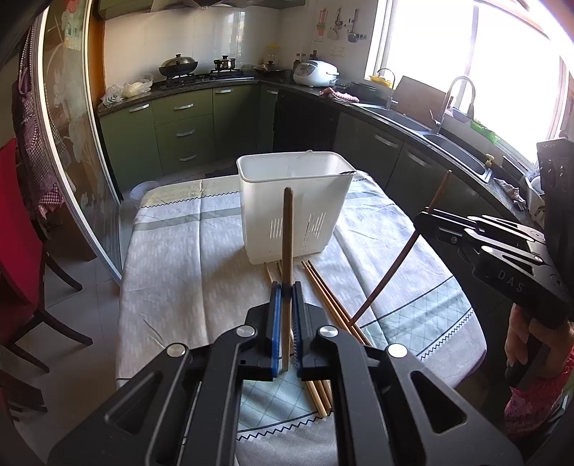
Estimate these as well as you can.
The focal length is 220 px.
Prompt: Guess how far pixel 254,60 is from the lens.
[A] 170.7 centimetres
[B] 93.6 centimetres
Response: [A] 170.7 centimetres

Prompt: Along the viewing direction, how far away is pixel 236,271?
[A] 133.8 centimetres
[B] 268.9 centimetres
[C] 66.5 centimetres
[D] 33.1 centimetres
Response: [D] 33.1 centimetres

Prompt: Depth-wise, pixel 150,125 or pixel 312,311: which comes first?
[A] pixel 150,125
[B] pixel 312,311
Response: [B] pixel 312,311

